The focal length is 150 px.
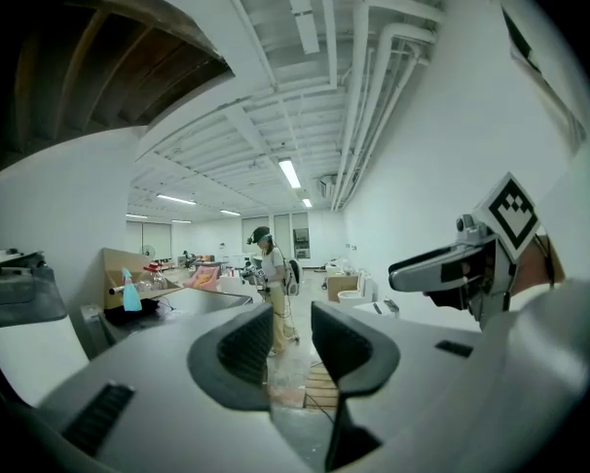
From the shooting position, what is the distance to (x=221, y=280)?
3240 millimetres

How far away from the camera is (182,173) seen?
225.3 centimetres

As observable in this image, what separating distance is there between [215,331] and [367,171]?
114.08 inches

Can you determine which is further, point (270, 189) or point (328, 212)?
point (328, 212)

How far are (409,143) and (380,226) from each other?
124.1 centimetres

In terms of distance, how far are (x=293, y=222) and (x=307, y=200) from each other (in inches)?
40.76

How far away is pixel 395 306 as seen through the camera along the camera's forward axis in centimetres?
149.9

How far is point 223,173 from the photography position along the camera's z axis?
2743mm

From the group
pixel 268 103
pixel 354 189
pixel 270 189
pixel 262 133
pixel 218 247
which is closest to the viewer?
pixel 268 103

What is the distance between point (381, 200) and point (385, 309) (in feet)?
4.748

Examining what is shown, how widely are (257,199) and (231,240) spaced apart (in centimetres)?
171.8

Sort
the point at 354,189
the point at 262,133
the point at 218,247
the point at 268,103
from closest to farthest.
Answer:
the point at 268,103
the point at 262,133
the point at 354,189
the point at 218,247

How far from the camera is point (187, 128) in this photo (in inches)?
42.91

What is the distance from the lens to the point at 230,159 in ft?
7.427

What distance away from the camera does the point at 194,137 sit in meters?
1.536

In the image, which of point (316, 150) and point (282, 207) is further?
point (282, 207)

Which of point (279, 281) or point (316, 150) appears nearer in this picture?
point (279, 281)

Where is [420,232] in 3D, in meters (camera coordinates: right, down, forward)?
(1.104, -0.025, 1.079)

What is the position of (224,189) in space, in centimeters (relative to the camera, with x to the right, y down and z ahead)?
(-187.7, -124.0, 356.3)

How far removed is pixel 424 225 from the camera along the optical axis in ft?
3.277

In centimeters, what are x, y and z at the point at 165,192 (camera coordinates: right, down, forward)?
(-352.1, -117.3, 311.8)

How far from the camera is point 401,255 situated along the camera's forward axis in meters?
1.434

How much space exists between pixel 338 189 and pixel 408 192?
2.139 meters
